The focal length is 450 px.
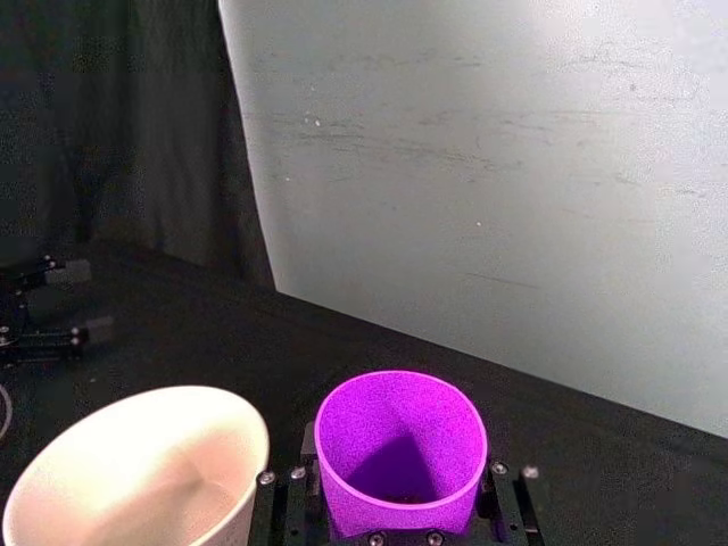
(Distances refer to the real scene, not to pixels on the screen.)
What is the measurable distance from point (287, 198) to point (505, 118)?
0.479 meters

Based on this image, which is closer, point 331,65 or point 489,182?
point 489,182

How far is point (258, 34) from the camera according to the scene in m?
0.838

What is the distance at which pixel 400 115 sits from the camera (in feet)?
2.420

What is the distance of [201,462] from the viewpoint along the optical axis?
0.318 meters

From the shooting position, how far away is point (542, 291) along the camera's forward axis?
71.5cm

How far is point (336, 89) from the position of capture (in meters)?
0.788

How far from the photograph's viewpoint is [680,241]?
0.583 meters

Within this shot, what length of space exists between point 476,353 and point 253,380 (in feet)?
1.642

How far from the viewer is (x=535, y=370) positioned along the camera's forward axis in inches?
30.47

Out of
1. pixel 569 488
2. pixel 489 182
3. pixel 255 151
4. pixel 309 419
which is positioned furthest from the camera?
pixel 255 151

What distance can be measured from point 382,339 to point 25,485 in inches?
13.00

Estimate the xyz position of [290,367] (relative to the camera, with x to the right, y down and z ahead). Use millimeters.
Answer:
(-74, 97, 459)

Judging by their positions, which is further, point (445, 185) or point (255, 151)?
point (255, 151)

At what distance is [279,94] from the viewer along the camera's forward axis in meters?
0.861

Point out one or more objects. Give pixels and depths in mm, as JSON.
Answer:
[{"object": "cup", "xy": [399, 437], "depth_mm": 165}]

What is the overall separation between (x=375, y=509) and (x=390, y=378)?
0.050 metres

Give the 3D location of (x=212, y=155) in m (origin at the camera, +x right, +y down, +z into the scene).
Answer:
(-0.295, -0.232, 0.872)
